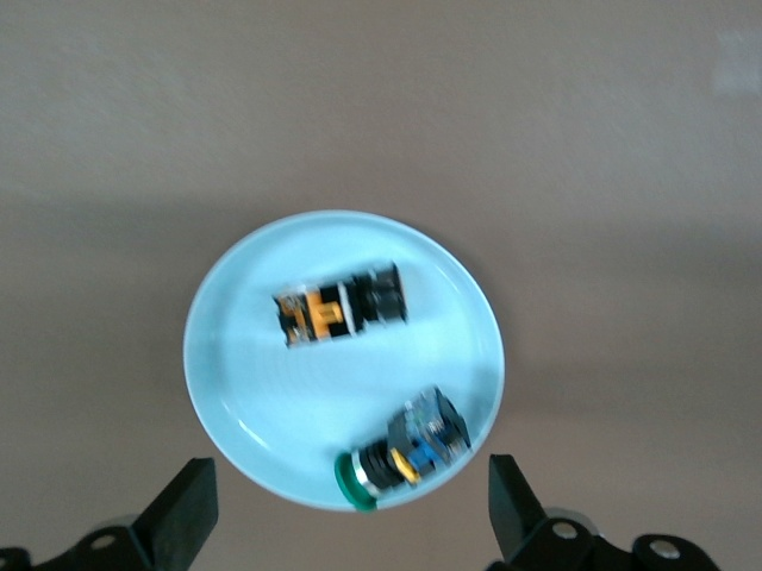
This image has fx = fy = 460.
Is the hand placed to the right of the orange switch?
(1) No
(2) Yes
(2)
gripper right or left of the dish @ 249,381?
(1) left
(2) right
(2)
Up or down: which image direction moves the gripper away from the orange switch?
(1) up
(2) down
(2)
